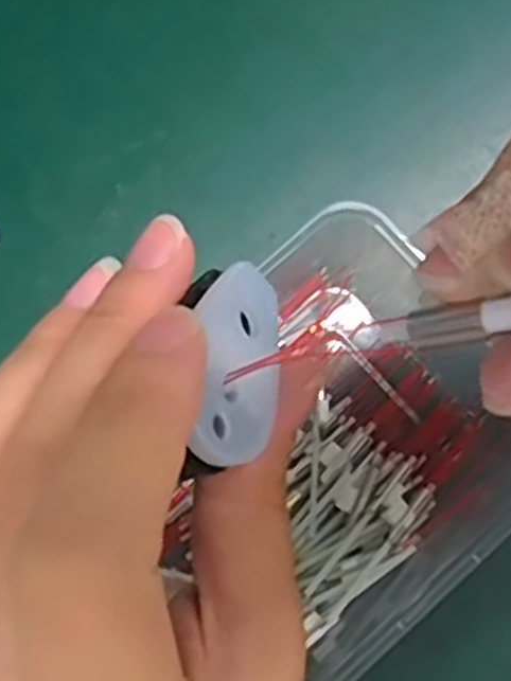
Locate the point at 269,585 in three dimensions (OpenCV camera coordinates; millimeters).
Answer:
(2, 41, 145)

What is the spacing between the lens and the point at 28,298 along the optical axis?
0.326 metres

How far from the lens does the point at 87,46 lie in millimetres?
336

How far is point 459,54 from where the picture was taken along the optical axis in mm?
340

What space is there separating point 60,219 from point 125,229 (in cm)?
2.7

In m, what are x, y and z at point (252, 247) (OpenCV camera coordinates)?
(-0.001, -0.037, 0.326)

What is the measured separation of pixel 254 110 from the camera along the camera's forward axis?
1.096 feet

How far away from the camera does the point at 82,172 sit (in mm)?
333

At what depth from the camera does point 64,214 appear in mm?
332

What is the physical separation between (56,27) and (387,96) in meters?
0.139

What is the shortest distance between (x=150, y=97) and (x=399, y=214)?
0.111 meters

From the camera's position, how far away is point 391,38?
33.6cm

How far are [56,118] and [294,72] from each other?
3.89 inches

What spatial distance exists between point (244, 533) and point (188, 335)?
0.040 metres

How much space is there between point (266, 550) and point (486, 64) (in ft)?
0.865

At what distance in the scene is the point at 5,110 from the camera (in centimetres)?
33.4

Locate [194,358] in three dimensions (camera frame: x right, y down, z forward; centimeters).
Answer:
(-0.8, 0.2, 11.5)

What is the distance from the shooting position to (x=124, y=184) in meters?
0.332
